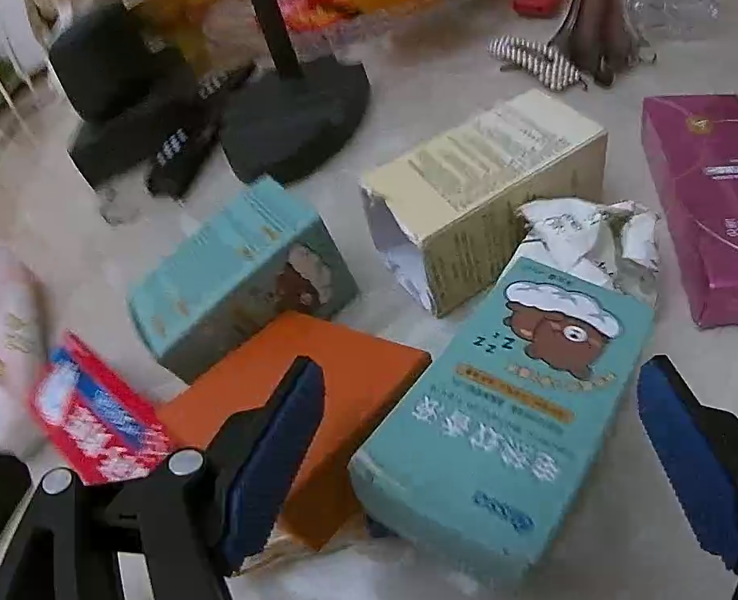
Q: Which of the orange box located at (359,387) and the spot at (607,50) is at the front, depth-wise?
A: orange box located at (359,387)
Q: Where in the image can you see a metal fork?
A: not in view
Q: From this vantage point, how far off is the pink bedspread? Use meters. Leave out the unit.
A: pink bedspread not found
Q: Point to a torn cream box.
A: (484,188)
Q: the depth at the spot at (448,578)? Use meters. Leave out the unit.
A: 0.144
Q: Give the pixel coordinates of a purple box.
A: (732,204)
